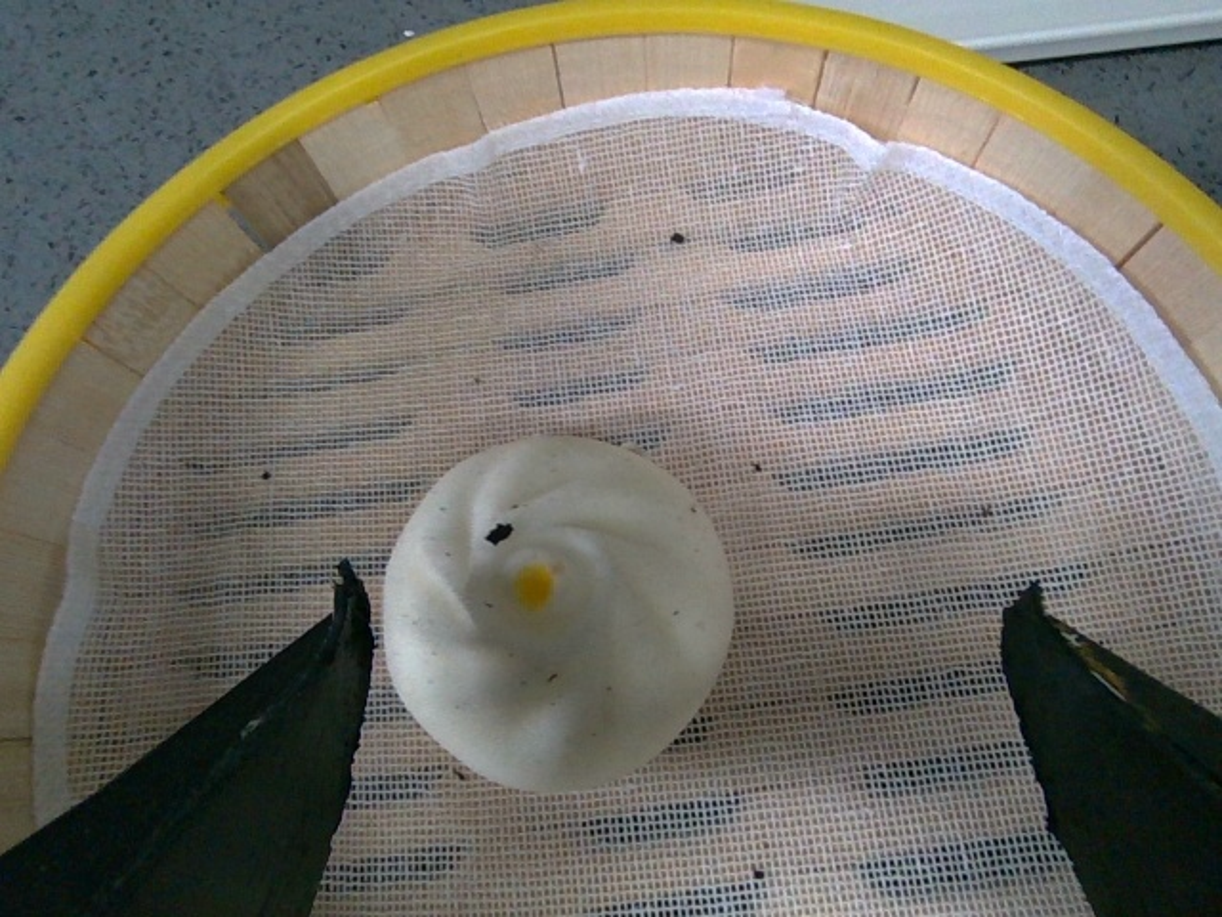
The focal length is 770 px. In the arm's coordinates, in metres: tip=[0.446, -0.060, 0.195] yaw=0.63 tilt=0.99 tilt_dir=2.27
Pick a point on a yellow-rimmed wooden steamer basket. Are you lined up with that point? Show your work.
Yellow-rimmed wooden steamer basket: at (422, 100)
Spot straight below the gripper: (677, 647)
Error right in the picture ≈ -0.046 m
Error up in the picture ≈ 0.104 m
Picture right, in the arm's axes = (cos(yaw), sin(yaw)) = (cos(0.63), sin(0.63)) = (0.808, 0.589)
Picture up, in the arm's axes = (-sin(yaw), cos(yaw)) = (-0.589, 0.808)
Move = error right · picture right + error up · picture up = -0.046 · (0.808, 0.589) + 0.104 · (-0.589, 0.808) = (-0.098, 0.057) m
Target = tip + move = (0.446, -0.060) + (-0.098, 0.057) = (0.348, -0.003) m
Length of the move = √((-0.098)² + 0.057²) = 0.113 m
Lined up (within 0.02 m)? 0.113 ≥ 0.02, so no
